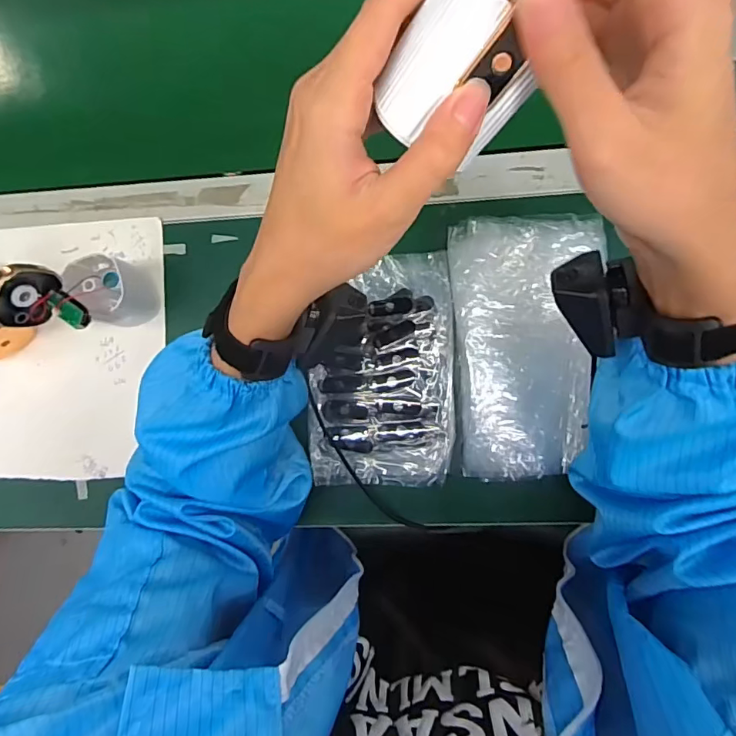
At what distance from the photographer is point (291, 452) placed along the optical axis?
16.15 inches

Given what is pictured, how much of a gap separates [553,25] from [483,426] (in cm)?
30.5

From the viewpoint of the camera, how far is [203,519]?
0.354 m

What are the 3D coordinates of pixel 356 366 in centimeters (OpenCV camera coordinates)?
(-1.0, -0.2, 44.4)

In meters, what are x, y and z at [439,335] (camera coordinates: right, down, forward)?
(0.064, -0.029, 0.438)

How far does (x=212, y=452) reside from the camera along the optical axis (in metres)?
0.317

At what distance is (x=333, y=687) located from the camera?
0.287 m

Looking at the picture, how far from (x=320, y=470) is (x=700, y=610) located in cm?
29.4

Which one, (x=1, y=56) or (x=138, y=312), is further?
(x=1, y=56)

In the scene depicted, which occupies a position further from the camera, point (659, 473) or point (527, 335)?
point (527, 335)

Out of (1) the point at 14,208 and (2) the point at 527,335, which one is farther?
(1) the point at 14,208

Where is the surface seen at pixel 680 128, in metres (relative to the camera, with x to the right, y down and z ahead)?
(0.116, -0.089, 0.181)

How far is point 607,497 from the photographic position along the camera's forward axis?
0.348m

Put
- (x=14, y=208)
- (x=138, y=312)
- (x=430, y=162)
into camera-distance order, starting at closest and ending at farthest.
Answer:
1. (x=430, y=162)
2. (x=138, y=312)
3. (x=14, y=208)

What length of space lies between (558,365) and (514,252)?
104 mm

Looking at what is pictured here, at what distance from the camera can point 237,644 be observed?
30.3cm

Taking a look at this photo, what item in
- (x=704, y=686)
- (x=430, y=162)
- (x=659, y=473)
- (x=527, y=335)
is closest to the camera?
(x=430, y=162)

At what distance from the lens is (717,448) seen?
28.3cm

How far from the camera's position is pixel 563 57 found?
172 millimetres

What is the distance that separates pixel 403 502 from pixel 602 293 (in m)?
0.265

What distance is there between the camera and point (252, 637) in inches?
12.44

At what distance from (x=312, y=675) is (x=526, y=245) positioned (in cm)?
35.5

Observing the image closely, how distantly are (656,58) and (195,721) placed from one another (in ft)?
1.137
